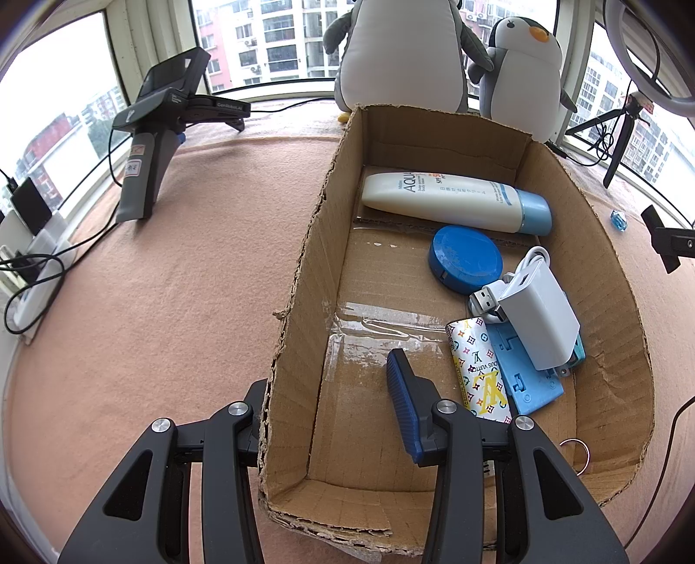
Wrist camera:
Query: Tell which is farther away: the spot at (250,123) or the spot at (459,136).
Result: The spot at (250,123).
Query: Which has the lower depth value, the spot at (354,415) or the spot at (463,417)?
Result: The spot at (463,417).
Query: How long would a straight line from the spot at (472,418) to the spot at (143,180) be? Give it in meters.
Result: About 0.300 m.
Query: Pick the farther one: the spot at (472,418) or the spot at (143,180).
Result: The spot at (143,180).
